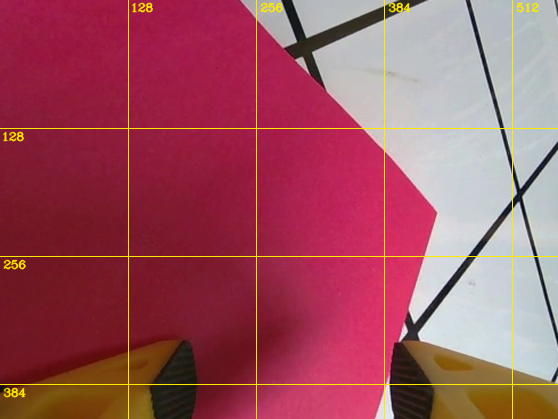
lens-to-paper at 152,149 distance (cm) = 9.5
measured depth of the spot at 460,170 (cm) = 17.6
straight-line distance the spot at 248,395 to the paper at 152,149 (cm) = 6.3
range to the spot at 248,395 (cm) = 11.0
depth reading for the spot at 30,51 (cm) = 8.1
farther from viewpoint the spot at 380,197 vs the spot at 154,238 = spot at 380,197
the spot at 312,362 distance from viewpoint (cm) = 12.3
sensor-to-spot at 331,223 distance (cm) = 12.8
